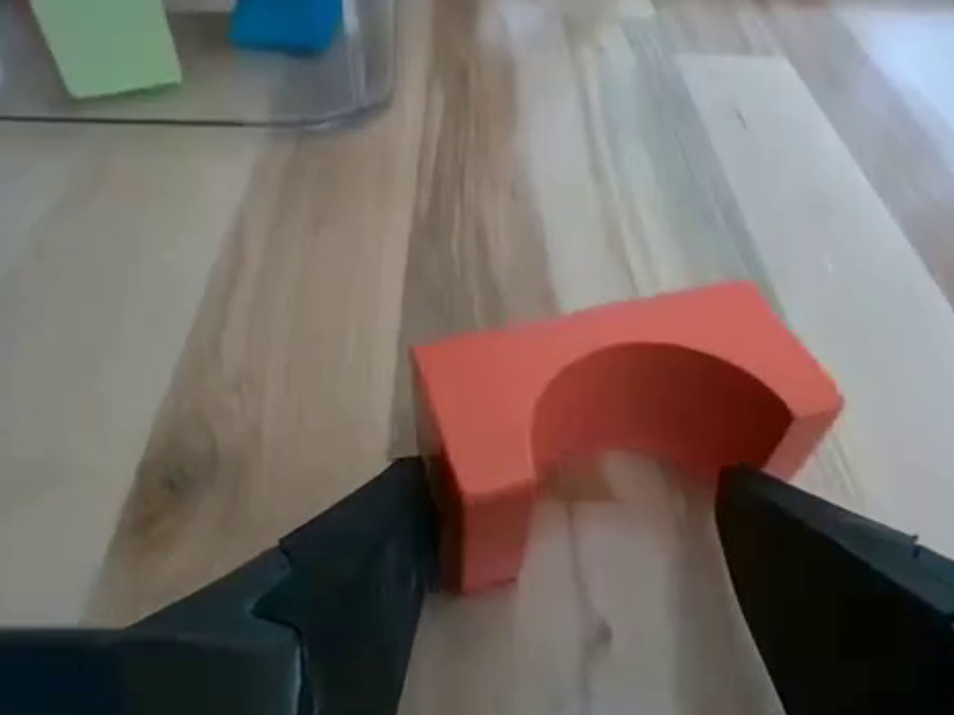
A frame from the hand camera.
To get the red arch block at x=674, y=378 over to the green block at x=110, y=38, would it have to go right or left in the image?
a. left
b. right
a.
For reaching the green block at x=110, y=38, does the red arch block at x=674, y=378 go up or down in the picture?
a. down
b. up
b.
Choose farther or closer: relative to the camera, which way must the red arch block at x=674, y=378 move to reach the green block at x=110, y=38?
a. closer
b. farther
b.
